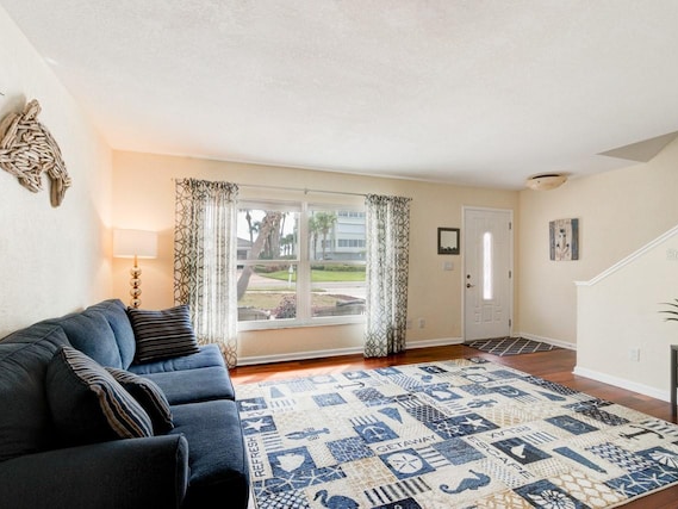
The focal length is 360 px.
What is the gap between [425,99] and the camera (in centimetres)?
266

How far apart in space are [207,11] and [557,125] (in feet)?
9.58

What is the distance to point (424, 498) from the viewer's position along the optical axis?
1872 mm

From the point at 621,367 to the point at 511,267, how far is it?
2557 millimetres

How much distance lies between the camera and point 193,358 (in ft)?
9.34

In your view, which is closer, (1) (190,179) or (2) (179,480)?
(2) (179,480)

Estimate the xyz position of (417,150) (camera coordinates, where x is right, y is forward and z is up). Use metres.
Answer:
(0.85, 3.89, 1.12)

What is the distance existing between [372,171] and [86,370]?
399 centimetres

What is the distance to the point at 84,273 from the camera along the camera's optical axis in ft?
9.74

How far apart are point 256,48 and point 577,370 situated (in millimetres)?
4388

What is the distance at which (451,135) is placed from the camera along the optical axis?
341cm

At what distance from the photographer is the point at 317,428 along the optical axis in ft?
8.70

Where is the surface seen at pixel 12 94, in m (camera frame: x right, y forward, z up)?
(-1.64, 1.83, 0.80)

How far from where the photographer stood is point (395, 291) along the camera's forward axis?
488 cm

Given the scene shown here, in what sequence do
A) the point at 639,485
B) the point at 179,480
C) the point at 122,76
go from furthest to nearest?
the point at 122,76 > the point at 639,485 > the point at 179,480

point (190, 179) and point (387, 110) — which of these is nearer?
point (387, 110)

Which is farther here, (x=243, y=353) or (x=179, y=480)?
(x=243, y=353)

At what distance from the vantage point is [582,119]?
3029mm

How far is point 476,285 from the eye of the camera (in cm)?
570

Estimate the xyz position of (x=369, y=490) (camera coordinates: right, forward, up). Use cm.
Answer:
(17, 194, -127)

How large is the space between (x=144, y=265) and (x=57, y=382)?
2.93 meters

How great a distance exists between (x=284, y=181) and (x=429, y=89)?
7.88 feet

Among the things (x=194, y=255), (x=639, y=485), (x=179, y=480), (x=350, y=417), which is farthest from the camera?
(x=194, y=255)
